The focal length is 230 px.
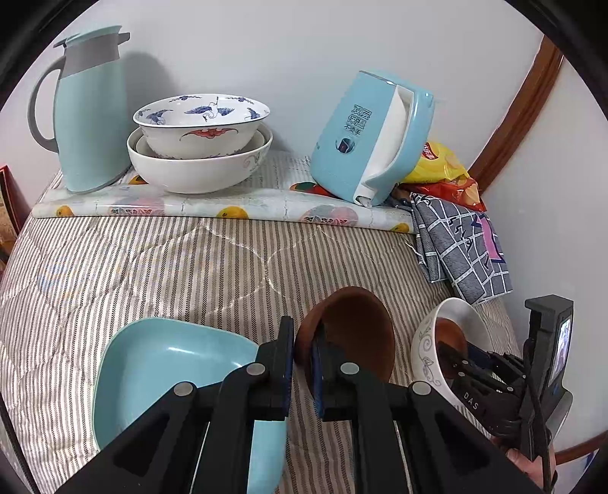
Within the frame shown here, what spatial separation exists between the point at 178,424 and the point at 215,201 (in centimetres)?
24.4

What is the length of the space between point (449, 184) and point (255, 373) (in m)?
0.475

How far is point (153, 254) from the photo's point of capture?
21.5 cm

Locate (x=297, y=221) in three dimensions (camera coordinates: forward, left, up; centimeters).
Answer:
(29.0, 0.4, 5.4)

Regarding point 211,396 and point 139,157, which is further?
point 139,157

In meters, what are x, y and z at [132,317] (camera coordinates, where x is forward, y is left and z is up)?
(0.174, 0.157, -0.050)

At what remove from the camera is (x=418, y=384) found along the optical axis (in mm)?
66

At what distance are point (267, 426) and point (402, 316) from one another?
7.94 inches

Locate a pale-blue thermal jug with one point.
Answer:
[89,110]

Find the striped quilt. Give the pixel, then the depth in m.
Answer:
(152, 266), 0.207 m

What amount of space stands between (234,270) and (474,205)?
437 millimetres

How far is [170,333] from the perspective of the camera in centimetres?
15.3

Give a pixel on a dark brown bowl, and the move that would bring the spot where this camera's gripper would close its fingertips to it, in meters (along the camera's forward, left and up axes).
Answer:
[349,334], offset (-0.004, -0.028, -0.005)

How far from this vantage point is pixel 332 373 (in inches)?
3.01

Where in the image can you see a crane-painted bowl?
[201, 121]

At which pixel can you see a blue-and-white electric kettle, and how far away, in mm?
(364,140), 270 mm

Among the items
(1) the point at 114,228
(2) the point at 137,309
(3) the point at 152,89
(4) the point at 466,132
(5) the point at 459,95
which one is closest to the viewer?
(2) the point at 137,309

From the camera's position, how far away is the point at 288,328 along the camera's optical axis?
10.1 cm

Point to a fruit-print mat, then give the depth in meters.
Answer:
(213, 205), 0.249 meters

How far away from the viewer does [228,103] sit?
28.9cm

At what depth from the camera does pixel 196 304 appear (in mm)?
202

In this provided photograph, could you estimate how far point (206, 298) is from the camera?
209mm
